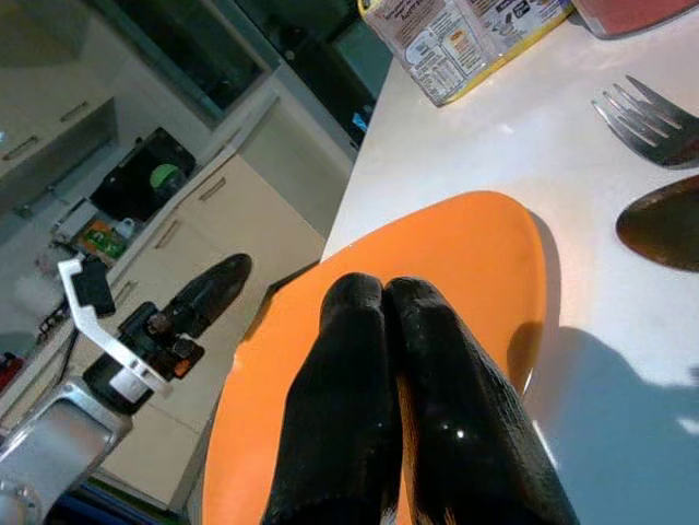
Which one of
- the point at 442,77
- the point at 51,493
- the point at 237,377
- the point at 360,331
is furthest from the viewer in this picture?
the point at 442,77

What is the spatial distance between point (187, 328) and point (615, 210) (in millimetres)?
274

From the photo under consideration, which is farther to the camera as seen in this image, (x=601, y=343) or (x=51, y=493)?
(x=51, y=493)

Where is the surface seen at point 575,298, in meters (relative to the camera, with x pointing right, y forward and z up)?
(0.091, 0.176, -0.016)

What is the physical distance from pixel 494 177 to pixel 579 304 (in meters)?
0.131

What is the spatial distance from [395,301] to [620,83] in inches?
9.87

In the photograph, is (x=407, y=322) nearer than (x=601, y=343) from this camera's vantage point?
Yes

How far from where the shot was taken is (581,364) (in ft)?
0.512

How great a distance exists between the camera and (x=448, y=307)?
0.269ft

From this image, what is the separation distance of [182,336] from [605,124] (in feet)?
0.985

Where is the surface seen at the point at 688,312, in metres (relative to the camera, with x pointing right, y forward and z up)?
(0.111, 0.144, -0.018)

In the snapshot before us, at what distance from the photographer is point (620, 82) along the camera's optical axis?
256 mm

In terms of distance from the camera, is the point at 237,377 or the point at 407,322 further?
the point at 237,377

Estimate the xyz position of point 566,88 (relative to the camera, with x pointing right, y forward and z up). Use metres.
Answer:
(0.148, 0.298, 0.116)

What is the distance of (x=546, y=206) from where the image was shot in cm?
22.7

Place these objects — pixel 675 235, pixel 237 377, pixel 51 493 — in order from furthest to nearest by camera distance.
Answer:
pixel 237 377 > pixel 51 493 > pixel 675 235

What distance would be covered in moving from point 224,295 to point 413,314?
27.7cm

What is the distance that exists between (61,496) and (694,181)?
37.4 centimetres

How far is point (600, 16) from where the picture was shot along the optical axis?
0.290 metres

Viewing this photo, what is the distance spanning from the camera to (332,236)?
418 millimetres

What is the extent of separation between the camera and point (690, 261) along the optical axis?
153mm

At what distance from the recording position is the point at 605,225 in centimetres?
19.1

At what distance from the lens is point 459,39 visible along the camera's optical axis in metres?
0.391
